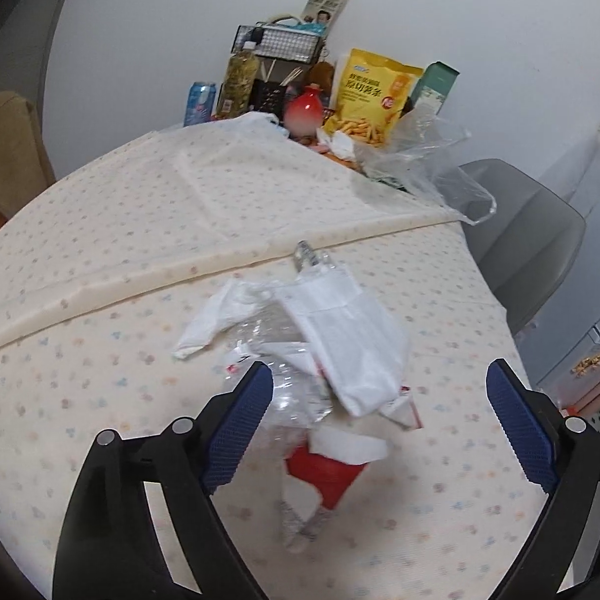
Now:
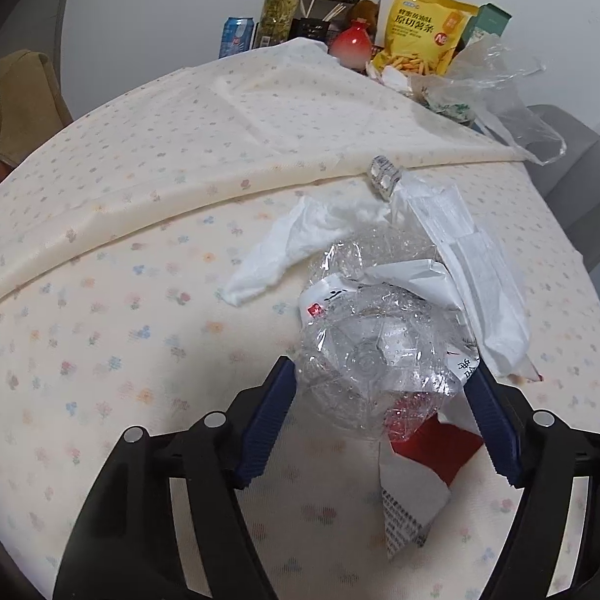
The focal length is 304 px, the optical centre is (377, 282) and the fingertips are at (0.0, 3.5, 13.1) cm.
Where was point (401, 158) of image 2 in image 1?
[326, 238]
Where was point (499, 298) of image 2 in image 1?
[361, 356]
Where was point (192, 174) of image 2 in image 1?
[153, 260]
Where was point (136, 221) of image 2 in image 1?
[113, 296]
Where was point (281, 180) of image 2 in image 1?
[221, 265]
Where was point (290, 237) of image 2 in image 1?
[220, 310]
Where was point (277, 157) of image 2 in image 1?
[219, 244]
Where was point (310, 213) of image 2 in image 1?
[233, 293]
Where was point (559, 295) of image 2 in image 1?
[467, 351]
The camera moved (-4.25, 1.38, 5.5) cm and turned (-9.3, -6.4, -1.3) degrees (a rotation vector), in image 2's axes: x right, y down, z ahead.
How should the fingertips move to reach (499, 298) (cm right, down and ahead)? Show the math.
In image 1: (361, 356)
Lens distortion: too large to triangulate
Depth ≈ 13.6 cm
Right of the camera ≈ 5.8 cm
Down from the camera ≈ 0.8 cm
From the fingertips = (right, down, depth) − fingertips = (5.8, 0.8, 13.6) − (0.0, 3.5, 13.1) = (5.8, -2.7, 0.5) cm
Between the fingers? no
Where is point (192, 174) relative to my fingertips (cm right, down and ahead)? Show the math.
In image 1: (153, 260)
Lens distortion: too large to triangulate
Depth ≈ 16.2 cm
Right of the camera ≈ -12.1 cm
Down from the camera ≈ -7.0 cm
From the fingertips = (right, down, depth) − fingertips = (-12.1, -7.0, 16.2) − (0.0, 3.5, 13.1) = (-12.1, -10.5, 3.1) cm
Between the fingers? no
